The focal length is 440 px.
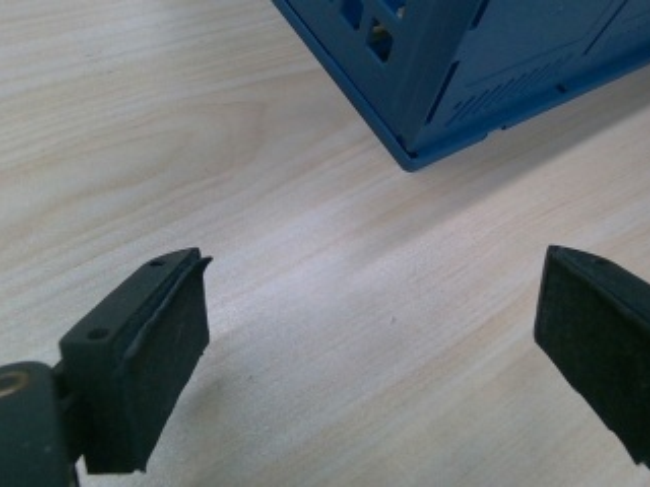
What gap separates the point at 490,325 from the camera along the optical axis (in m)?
0.138

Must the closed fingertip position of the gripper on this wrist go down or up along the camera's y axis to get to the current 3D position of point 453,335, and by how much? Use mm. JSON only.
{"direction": "down", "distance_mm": 21}

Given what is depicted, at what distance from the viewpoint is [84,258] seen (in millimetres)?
130

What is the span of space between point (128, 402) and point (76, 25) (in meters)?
0.166

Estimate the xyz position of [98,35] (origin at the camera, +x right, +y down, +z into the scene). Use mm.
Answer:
(-87, -80, 170)

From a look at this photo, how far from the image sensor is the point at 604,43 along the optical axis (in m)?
0.175

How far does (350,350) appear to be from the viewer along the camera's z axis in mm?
129

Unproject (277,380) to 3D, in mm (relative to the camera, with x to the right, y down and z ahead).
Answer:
(-13, 38, 122)

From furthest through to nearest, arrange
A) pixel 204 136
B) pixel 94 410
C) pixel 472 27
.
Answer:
pixel 204 136
pixel 472 27
pixel 94 410

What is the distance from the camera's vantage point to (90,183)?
0.463 feet

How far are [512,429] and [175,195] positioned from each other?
0.408ft

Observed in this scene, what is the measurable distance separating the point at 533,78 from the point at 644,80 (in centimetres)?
9.0

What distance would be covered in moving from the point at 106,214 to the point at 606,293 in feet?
0.437

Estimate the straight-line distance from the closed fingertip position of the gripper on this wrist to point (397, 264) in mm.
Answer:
32

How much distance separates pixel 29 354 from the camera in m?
0.117

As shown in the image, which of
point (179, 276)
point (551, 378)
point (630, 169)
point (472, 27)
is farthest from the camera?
point (630, 169)

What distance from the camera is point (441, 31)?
0.388 feet

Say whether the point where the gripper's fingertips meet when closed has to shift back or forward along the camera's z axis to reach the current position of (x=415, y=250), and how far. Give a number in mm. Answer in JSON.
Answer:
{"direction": "forward", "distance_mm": 33}

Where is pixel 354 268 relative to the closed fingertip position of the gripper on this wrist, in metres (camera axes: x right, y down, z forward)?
(-0.001, 0.001, 0.027)

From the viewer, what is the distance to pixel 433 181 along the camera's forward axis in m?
0.161

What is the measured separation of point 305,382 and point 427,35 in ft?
0.339

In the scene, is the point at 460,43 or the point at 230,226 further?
the point at 230,226

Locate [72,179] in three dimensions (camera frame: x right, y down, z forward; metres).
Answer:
(-0.081, -0.020, 0.141)

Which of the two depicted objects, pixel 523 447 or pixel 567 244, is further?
pixel 567 244

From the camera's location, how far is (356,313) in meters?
0.134

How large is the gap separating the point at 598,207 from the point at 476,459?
4.23 inches

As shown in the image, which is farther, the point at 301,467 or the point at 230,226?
the point at 230,226
